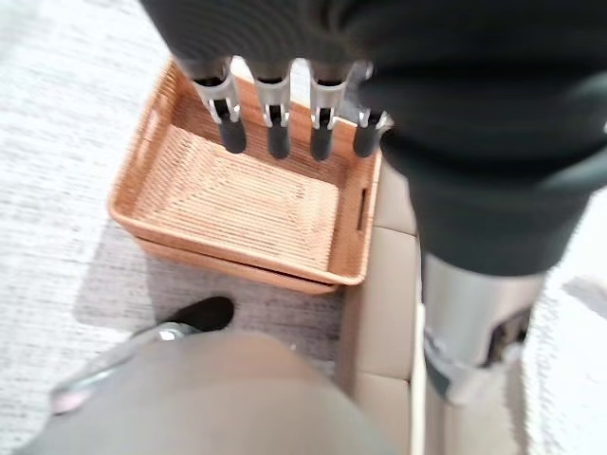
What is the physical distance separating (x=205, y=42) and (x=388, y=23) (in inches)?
1.96

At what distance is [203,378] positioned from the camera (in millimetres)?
178

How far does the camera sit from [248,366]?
0.192 m

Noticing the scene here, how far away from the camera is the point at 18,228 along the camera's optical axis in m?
0.550

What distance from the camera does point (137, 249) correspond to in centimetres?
60.2

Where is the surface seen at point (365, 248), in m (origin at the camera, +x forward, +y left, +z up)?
(0.489, -0.089, -0.007)

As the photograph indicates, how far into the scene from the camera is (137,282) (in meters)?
0.588

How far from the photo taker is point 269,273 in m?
0.572

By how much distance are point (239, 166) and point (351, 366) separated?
0.417 m

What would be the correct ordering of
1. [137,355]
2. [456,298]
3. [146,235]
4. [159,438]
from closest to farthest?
[456,298] → [159,438] → [137,355] → [146,235]

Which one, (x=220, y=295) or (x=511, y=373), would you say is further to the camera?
(x=220, y=295)

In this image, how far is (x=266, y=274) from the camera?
1.918 feet

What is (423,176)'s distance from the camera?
2.83 inches

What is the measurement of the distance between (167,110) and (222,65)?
1.743ft

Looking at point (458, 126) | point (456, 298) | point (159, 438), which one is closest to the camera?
point (458, 126)

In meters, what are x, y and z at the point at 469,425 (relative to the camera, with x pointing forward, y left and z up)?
(0.342, -0.181, -0.209)

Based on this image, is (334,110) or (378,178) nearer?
(334,110)

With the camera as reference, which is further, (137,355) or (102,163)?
(102,163)

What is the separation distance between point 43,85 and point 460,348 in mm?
896

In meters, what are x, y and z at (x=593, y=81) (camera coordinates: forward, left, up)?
(0.048, -0.046, 0.027)

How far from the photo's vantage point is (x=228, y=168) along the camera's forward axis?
572 millimetres

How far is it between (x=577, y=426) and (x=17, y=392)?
79.5cm

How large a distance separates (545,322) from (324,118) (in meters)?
0.331
